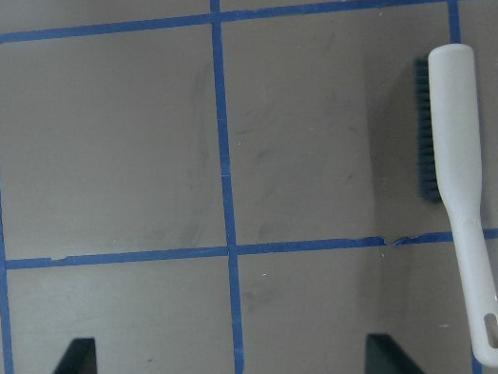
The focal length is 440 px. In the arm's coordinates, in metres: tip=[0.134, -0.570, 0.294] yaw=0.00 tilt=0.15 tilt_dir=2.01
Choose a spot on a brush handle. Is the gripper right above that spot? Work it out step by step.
Brush handle: pixel (454, 114)
Going straight down, the gripper lands at: (227, 255)
Error right in the picture ≈ 0.203 m
Error up in the picture ≈ 0.131 m
Picture right, in the arm's axes = (cos(yaw), sin(yaw)) = (cos(0.00), sin(0.00)) = (1.000, 0.000)
Picture up, in the arm's axes = (-sin(yaw), cos(yaw)) = (0.000, 1.000)
Move = error right * picture right + error up * picture up = 0.203 * (1.000, 0.000) + 0.131 * (0.000, 1.000) = (0.203, 0.131) m
Goal = tip + move = (0.134, -0.570) + (0.203, 0.131) = (0.337, -0.439) m
Length of the move = sqrt(0.203^2 + 0.131^2) = 0.242 m
Lined up (within 0.02 m)? 0.242 >= 0.02, so no
